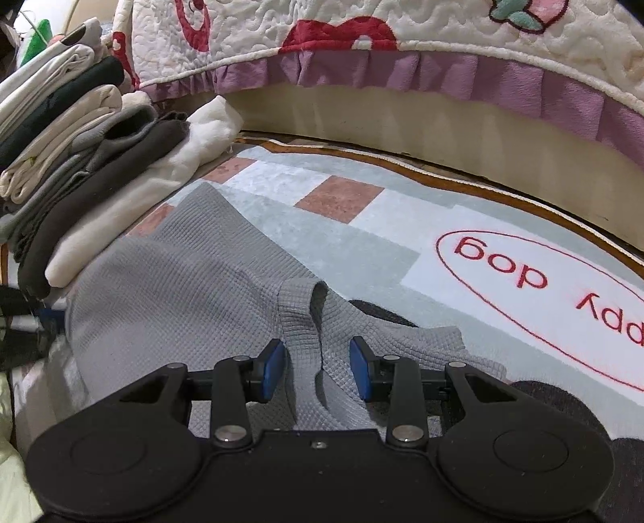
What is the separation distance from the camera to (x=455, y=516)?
0.110 feet

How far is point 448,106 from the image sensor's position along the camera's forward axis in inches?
9.50

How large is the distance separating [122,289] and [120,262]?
17 mm

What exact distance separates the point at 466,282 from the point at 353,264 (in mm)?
86

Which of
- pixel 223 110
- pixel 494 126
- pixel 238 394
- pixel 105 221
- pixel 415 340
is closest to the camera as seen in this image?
pixel 238 394

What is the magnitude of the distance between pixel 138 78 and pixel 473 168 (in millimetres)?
722

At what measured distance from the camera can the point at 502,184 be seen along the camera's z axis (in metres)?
0.26

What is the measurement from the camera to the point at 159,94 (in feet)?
1.69

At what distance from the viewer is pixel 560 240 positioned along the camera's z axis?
199mm

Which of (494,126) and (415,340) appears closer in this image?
(415,340)

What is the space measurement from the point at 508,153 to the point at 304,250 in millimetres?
221

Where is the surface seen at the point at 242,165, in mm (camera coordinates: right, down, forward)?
(-110, -160, 396)

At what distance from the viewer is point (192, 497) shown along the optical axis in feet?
0.12

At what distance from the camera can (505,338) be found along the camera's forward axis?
161mm

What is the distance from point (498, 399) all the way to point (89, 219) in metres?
0.45

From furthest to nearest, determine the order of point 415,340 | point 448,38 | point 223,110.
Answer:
1. point 223,110
2. point 448,38
3. point 415,340

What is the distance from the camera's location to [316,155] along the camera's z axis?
0.37 metres

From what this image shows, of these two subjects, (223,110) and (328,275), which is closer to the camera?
(328,275)

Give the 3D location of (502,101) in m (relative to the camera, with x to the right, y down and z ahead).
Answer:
(0.162, -0.156, 0.193)

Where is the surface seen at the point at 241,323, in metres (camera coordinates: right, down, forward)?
(-0.041, 0.025, 0.154)

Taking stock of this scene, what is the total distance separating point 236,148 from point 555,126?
45.0 cm

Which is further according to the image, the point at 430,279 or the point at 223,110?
the point at 223,110

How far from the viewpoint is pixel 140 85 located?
0.49 metres
